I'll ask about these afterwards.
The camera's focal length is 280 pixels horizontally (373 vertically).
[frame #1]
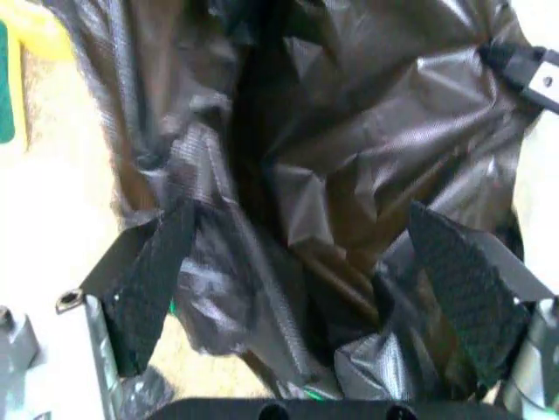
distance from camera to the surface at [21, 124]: 31.9 centimeters
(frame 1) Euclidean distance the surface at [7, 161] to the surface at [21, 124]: 3.5 centimeters
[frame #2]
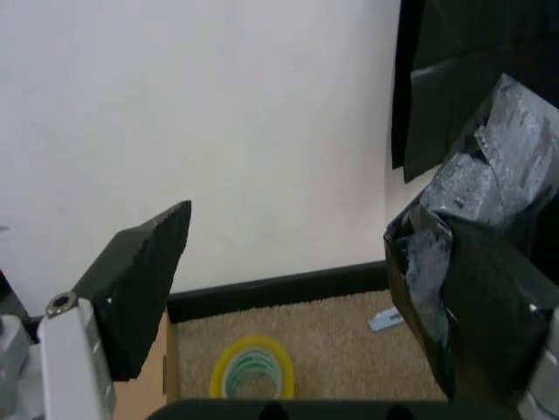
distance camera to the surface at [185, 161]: 40.5 centimeters
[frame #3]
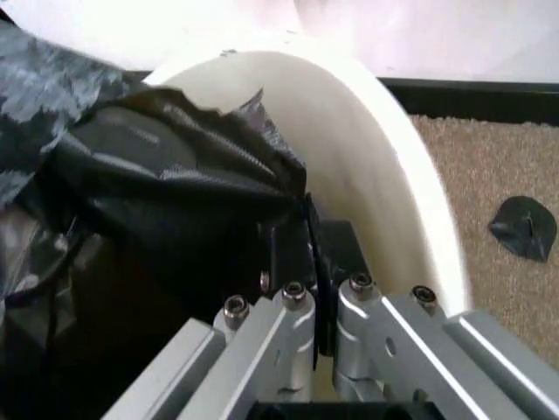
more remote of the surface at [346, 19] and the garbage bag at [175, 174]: the surface at [346, 19]
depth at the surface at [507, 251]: 34.7 centimeters
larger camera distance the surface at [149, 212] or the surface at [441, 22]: the surface at [441, 22]
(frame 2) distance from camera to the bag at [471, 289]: 8.9 centimeters
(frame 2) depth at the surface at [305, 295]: 53.1 centimeters
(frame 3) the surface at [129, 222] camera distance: 13.0 centimeters
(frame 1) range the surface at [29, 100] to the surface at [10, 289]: 16.5 centimeters
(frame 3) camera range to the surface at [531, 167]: 36.9 centimeters
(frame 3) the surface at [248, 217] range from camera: 12.9 centimeters
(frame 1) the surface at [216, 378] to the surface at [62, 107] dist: 31.7 centimeters
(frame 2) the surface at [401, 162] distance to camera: 40.9 centimeters
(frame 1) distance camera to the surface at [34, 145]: 32.7 centimeters
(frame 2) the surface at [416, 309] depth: 11.0 centimeters
